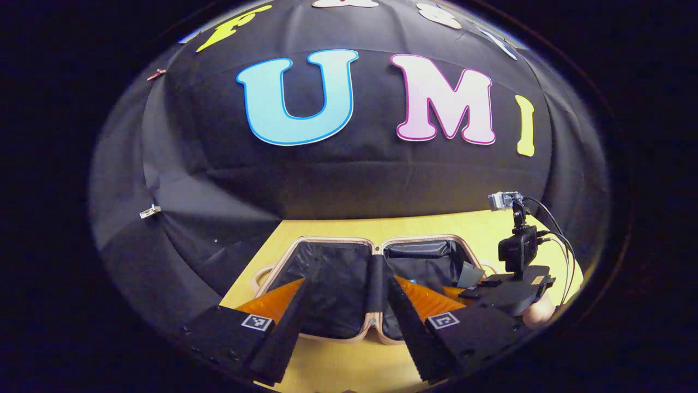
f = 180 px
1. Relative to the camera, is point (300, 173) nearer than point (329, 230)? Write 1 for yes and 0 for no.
1
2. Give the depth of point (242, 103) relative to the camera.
Maybe 33.9 cm.
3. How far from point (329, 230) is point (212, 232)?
Around 47.8 cm, point to point.
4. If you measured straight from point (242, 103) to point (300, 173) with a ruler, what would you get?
29.5 cm or so.
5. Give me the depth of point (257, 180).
50.5 cm.
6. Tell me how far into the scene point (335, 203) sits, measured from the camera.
Approximately 59.6 cm.
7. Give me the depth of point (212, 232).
Estimated at 53.0 cm.
